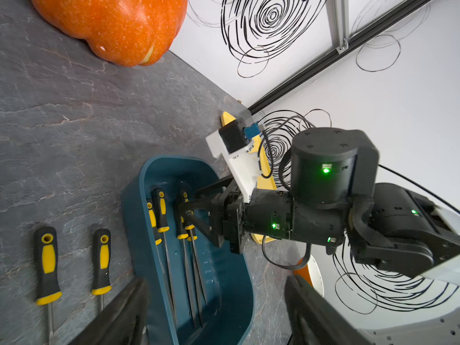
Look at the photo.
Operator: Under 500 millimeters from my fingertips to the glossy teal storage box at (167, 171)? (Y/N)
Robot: Y
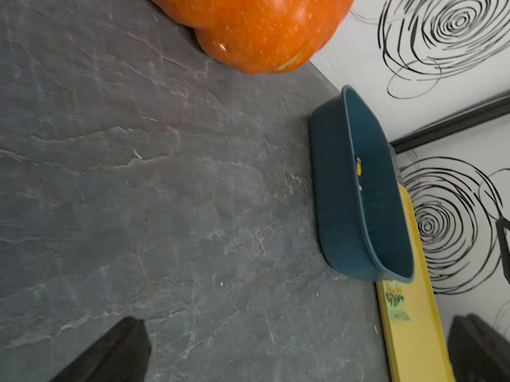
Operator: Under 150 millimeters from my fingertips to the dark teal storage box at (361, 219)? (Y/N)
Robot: N
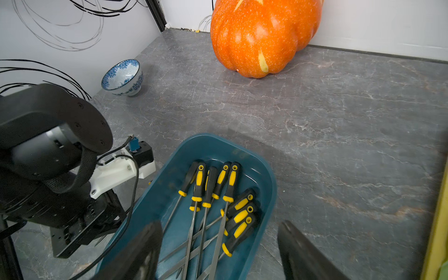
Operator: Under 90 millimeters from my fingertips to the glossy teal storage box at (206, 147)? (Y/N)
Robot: N
